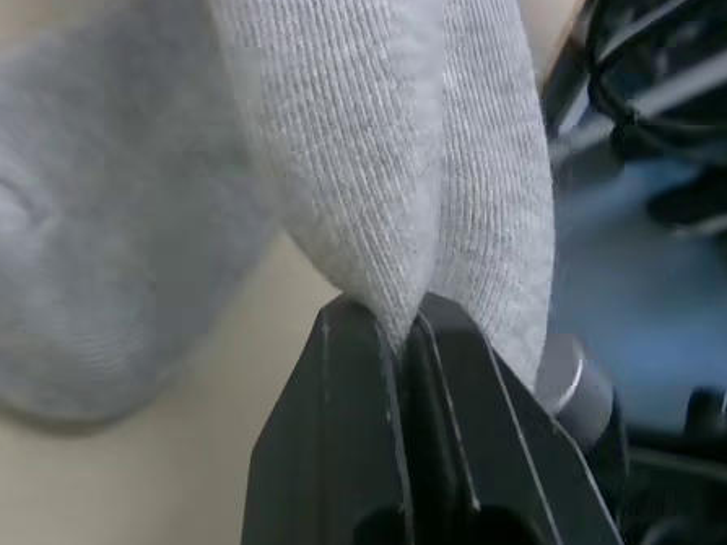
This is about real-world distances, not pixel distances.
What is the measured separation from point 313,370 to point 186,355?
0.219ft

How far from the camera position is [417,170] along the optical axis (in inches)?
3.42

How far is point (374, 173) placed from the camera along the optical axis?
8.4cm

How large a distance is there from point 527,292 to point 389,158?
0.134ft

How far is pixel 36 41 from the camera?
0.427 ft

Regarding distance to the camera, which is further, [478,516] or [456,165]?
[456,165]

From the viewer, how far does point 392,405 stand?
0.07 m

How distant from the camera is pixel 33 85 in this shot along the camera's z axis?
0.413 feet

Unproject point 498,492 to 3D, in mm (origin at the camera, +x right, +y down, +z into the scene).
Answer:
(12, 20, 60)

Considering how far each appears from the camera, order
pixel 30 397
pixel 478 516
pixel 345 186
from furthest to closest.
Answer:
pixel 30 397
pixel 345 186
pixel 478 516

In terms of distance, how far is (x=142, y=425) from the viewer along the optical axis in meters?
0.12

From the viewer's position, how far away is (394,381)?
0.251ft

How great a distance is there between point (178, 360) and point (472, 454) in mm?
82

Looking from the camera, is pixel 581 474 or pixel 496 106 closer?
pixel 581 474

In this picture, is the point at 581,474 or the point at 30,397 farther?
the point at 30,397

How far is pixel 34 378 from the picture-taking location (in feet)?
0.37

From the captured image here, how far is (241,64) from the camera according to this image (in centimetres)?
8.7

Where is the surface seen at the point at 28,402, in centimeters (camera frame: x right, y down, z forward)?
(-6.1, 2.4, 11.3)

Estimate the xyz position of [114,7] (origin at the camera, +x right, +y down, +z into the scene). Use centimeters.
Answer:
(-5.7, -6.1, 14.0)

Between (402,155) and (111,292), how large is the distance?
70 mm

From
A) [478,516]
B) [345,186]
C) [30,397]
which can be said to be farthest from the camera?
[30,397]

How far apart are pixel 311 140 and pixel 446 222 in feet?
0.08

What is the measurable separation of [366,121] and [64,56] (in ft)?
0.28
